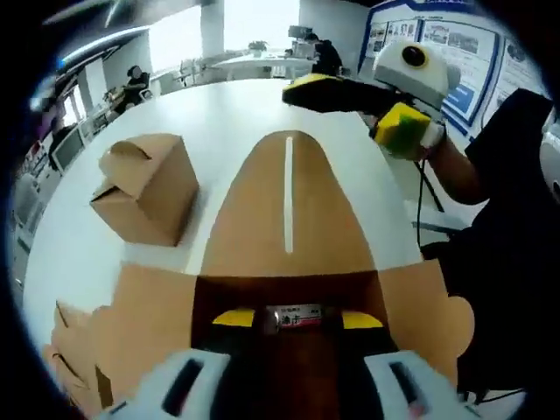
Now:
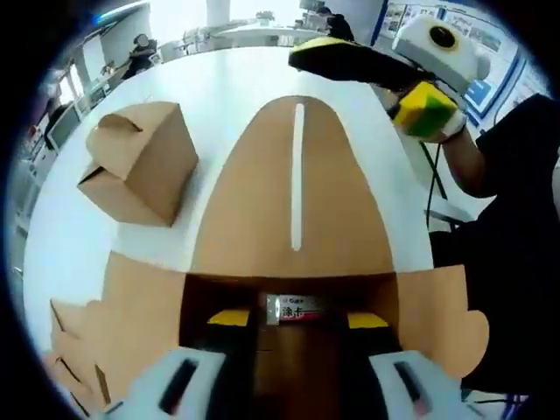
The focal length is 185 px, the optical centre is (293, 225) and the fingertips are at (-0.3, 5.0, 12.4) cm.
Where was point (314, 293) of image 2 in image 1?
[307, 299]
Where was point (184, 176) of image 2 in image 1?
[187, 202]
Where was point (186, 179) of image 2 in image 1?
[189, 206]
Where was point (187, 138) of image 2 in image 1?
[190, 168]
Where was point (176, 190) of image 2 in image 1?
[179, 214]
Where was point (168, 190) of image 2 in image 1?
[173, 213]
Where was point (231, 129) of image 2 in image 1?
[231, 163]
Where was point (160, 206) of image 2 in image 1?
[167, 227]
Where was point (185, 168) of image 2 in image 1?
[188, 195]
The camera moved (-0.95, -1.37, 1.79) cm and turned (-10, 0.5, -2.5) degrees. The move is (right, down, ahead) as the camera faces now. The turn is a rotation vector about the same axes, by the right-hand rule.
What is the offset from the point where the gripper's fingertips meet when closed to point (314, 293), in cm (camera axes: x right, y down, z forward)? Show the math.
In image 1: (307, 299)
Lens distortion: small
Without the rotation = (307, 299) rotated by (10, -0.5, 2.5) degrees = (302, 264)
Shift in y = 264 - 293 = -29 px
Pixels from centre = 264 - 225 = 39 px
Depth = (focal length * move down - pixels from centre * move ahead) / shift = (185 * (-1.37) - 39 * 1.79) / (-29) = (-253.45 - 69.81) / (-29) = -323.26 / (-29) = 11.1 cm
Right of the camera: about 1.3 cm
Down from the camera: about 4.4 cm
From the fingertips = (right, down, depth) - fingertips = (1.3, 4.4, 11.1) - (-0.3, 5.0, 12.4) = (1.6, -0.6, -1.3) cm
Between the fingers? yes
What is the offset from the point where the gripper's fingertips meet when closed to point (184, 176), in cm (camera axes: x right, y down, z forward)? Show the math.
In image 1: (187, 202)
Lens distortion: too large to triangulate
Depth by eye: about 17.0 cm
Right of the camera: about -11.9 cm
Down from the camera: about -5.3 cm
From the fingertips = (right, down, depth) - fingertips = (-11.9, -5.3, 17.0) - (-0.3, 5.0, 12.4) = (-11.6, -10.3, 4.6) cm
Between the fingers? no
